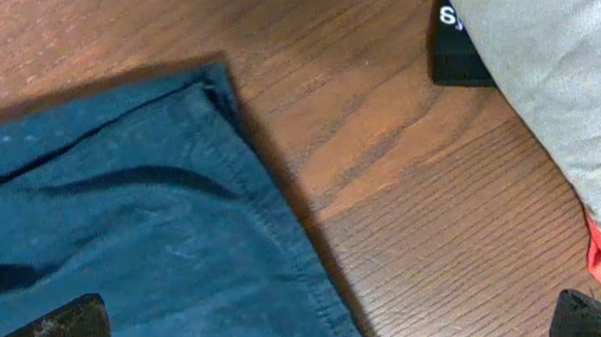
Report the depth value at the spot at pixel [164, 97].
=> I'd say 23.1 centimetres.
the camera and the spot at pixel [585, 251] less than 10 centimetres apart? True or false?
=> false
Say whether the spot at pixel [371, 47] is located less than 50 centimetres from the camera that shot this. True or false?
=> true
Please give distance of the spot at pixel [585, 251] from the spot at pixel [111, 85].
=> About 25.9 centimetres.
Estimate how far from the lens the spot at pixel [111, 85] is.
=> It's roughly 23.1 centimetres from the lens.
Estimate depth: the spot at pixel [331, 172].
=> Depth: 23.0 centimetres.
